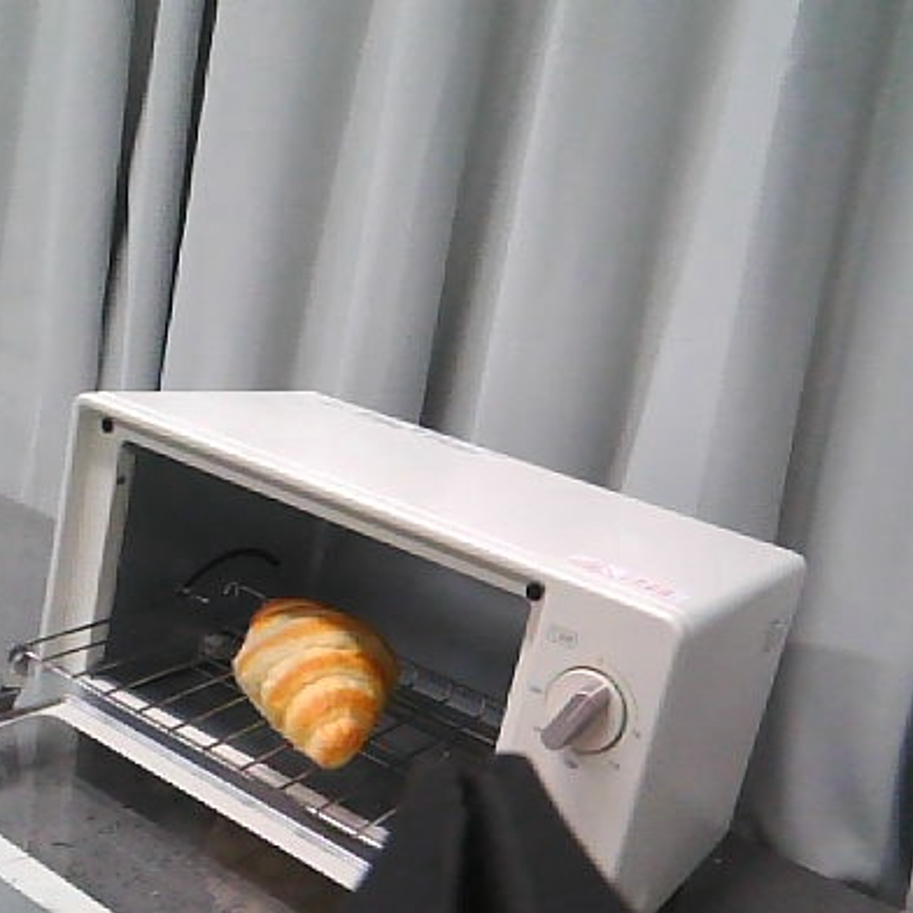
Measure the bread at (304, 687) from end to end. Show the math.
Actual size: about 7.2 cm
Opposite edges: (280, 733), (344, 614)
Size in the image = sqrt((344 - 280)^2 + (733 - 614)^2) = 135 px
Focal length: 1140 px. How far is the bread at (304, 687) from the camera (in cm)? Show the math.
Depth = focal length * actual size / size in the image = 1140 * 7.2 / 135 = 60.8 cm
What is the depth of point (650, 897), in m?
0.564
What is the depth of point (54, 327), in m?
1.006
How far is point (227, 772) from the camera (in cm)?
59.9
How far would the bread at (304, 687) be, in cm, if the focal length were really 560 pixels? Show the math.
Depth = focal length * actual size / size in the image = 560 * 7.2 / 135 = 29.9 cm
